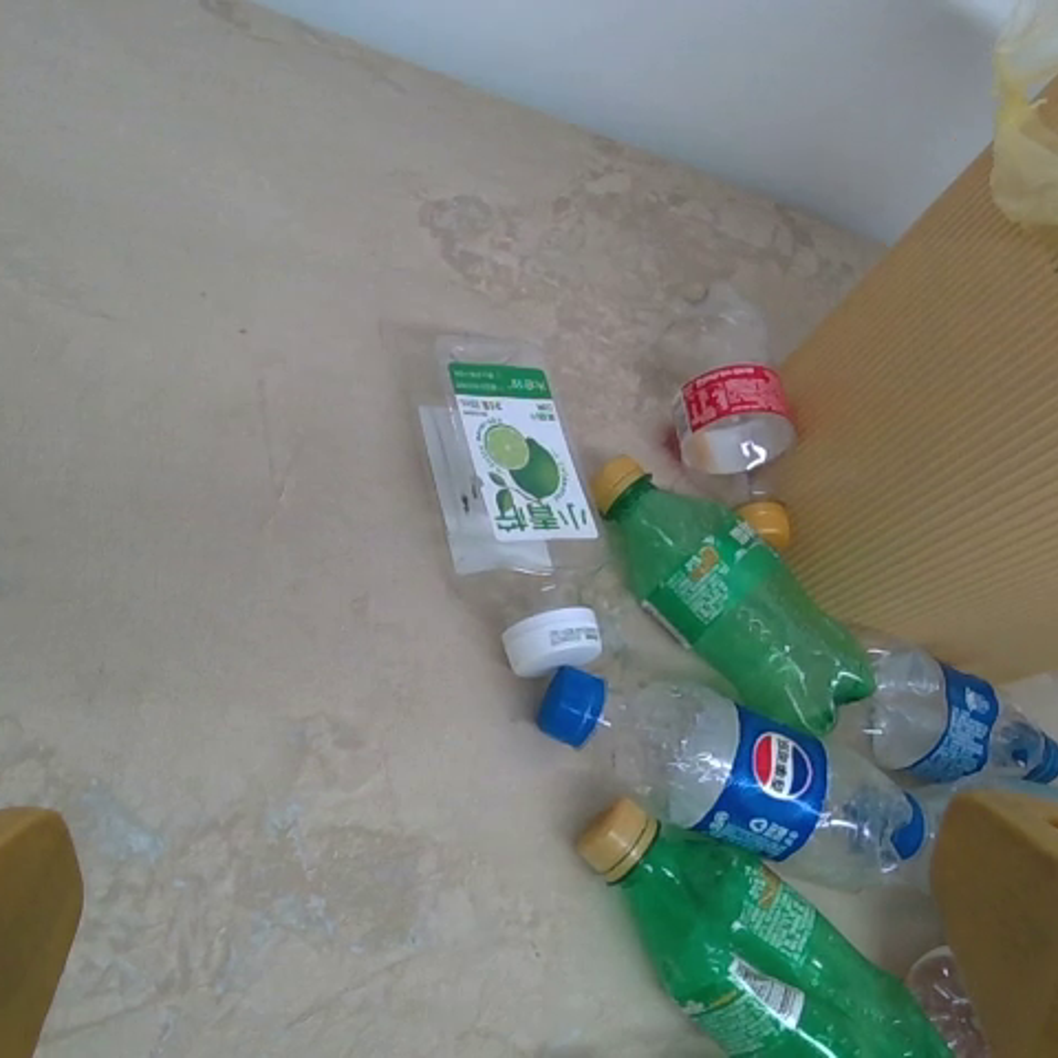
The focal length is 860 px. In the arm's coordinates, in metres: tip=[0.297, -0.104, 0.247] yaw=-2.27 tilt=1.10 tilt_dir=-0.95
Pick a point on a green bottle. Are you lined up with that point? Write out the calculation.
Green bottle: pixel (702, 571)
Going straight down, the gripper lands at: (173, 995)
Offset right in the image ≈ 0.191 m
Offset up in the image ≈ 0.175 m
Image right, in the arm's axes = (cos(yaw), sin(yaw)) = (cos(-2.27), sin(-2.27)) = (-0.644, -0.765)
Image up, in the arm's axes = (-sin(yaw), cos(yaw)) = (0.765, -0.644)
Move = offset right × image right + offset up × image up = 0.191 × (-0.644, -0.765) + 0.175 × (0.765, -0.644) = (0.011, -0.259) m
Goal = tip + move = (0.297, -0.104) + (0.011, -0.259) = (0.308, -0.363) m
Length of the move = √(0.011² + (-0.259)²) = 0.259 m
Lined up (within 0.02 m)? 0.259 ≥ 0.02, so no
